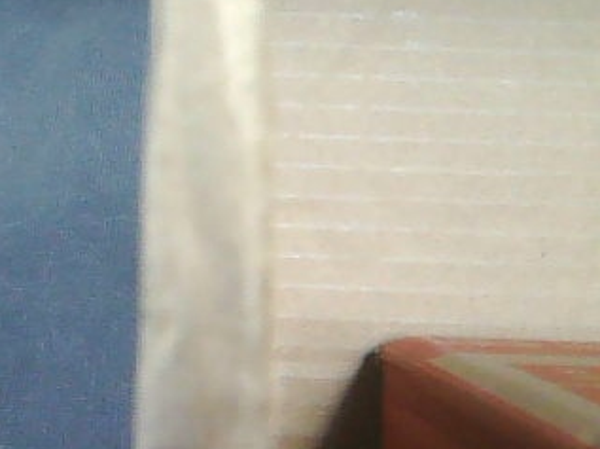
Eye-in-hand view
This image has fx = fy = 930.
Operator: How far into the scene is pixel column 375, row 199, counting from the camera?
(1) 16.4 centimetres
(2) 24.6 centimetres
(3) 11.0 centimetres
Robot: (2) 24.6 centimetres
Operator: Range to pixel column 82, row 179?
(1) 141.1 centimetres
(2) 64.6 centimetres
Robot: (2) 64.6 centimetres
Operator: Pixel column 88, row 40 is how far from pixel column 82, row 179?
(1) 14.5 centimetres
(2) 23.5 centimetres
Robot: (1) 14.5 centimetres
